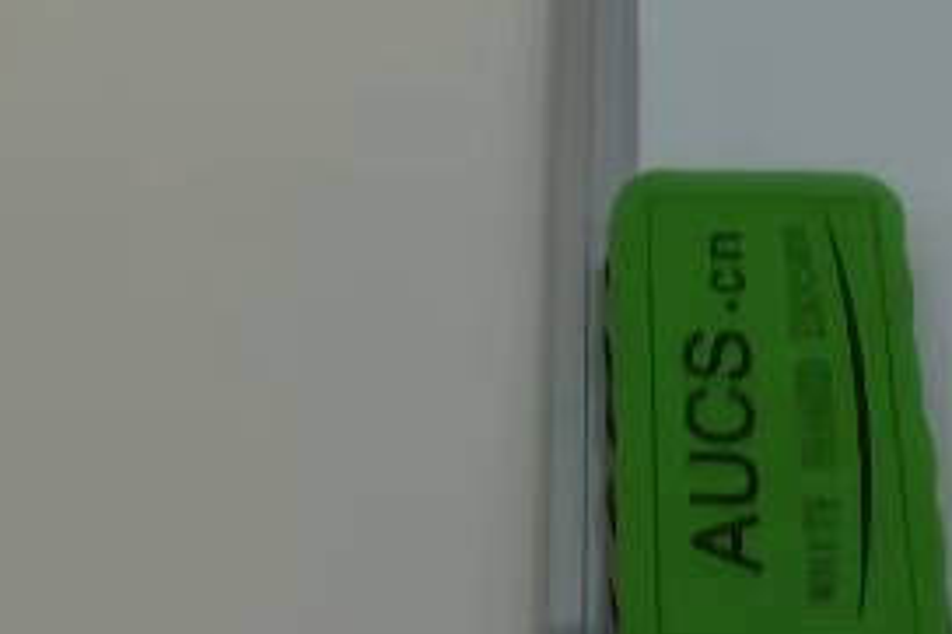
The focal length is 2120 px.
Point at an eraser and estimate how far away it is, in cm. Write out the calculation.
Pixel: (782, 597)
Endpoints: (612, 453), (931, 446)
Size in the image = sqrt((931 - 612)**2 + (453 - 446)**2) = 319 px
Actual size ~ 5.8 cm
Depth = focal length * actual size / size in the image = 2120 * 5.8 / 319 = 38.5 cm
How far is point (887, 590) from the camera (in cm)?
37.2
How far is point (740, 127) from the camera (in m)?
0.46
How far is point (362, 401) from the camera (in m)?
0.42
